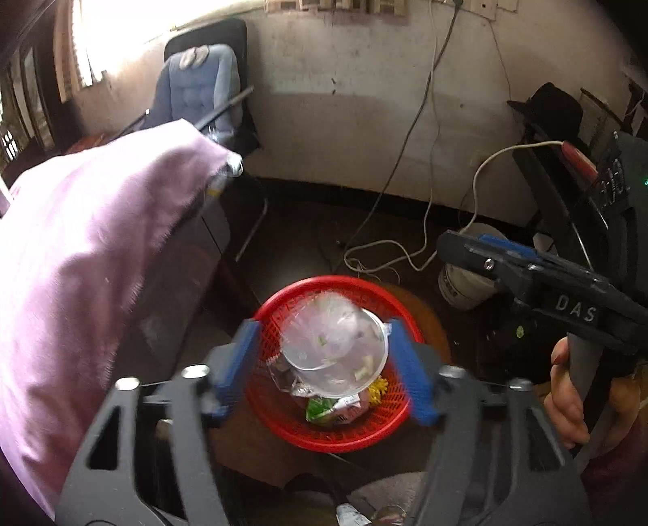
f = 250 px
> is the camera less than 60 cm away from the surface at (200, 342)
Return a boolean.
false
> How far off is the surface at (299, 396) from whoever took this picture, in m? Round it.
0.28 m
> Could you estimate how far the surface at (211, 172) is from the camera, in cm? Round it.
16 cm
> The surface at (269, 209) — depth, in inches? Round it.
46 in
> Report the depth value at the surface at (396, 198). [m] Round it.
1.06 m
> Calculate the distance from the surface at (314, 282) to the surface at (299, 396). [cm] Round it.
15 cm
